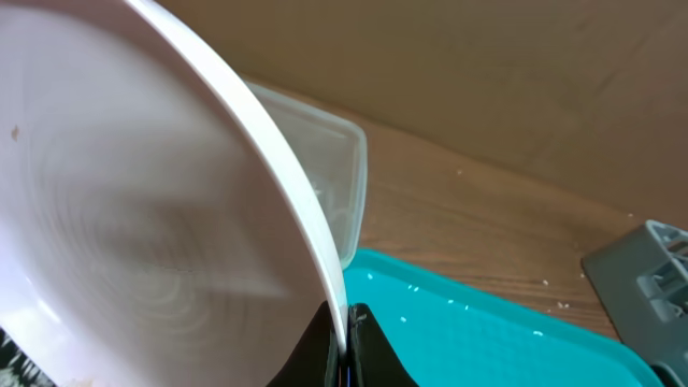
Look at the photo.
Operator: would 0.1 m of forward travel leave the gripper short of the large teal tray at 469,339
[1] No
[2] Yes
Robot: 2
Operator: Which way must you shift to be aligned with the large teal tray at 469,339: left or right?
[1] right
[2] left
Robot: 1
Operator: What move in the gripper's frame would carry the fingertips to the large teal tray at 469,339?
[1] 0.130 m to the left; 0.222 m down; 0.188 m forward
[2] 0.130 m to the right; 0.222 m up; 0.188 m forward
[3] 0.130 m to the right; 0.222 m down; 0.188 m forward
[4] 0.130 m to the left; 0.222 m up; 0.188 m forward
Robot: 3
